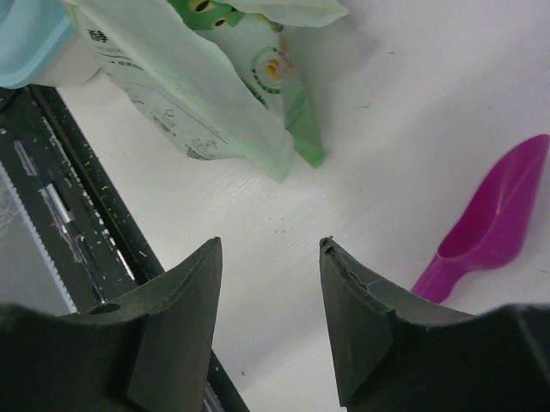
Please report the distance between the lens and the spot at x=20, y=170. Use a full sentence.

The distance from the camera to the spot at x=20, y=170 is 0.517 metres.

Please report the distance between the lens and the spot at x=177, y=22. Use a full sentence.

The distance from the camera to the spot at x=177, y=22 is 0.219 metres.

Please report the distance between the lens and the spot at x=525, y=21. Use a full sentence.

The distance from the camera to the spot at x=525, y=21 is 0.291 metres.

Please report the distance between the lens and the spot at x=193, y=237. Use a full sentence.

The distance from the camera to the spot at x=193, y=237 is 0.410 metres.

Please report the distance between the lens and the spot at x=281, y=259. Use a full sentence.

The distance from the camera to the spot at x=281, y=259 is 0.369 metres.

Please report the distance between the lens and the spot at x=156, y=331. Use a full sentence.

The distance from the camera to the spot at x=156, y=331 is 0.066 metres.

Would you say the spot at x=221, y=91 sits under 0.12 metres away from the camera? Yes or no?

No.

